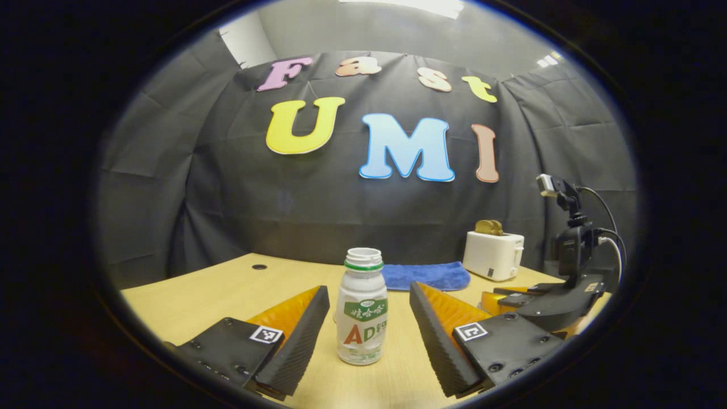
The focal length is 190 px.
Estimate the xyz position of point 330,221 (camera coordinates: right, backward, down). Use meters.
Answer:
(-0.124, -0.637, 0.057)

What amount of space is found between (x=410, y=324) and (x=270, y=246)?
0.609 metres

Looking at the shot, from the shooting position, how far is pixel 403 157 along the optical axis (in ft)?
2.066

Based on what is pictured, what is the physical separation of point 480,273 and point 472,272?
1.85 inches

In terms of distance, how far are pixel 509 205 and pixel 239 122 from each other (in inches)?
51.93

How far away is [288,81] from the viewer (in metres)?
0.658

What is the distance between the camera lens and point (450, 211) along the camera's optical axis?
2.085 ft

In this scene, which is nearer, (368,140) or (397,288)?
(397,288)

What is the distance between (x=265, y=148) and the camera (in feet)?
2.141

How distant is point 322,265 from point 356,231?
0.203 meters

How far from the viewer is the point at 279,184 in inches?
25.48

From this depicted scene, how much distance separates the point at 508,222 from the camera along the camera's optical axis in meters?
0.588

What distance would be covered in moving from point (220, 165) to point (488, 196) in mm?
1193

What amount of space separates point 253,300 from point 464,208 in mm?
771

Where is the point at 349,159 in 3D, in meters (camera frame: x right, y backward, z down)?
(-0.059, -0.639, -0.201)

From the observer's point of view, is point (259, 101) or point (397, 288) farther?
point (259, 101)

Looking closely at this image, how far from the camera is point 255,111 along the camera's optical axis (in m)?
0.651

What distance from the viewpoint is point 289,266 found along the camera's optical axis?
1.959 ft

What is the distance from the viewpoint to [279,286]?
436 mm

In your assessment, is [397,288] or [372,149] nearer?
[397,288]

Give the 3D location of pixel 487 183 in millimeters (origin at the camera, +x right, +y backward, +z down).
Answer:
(492, -604, -110)
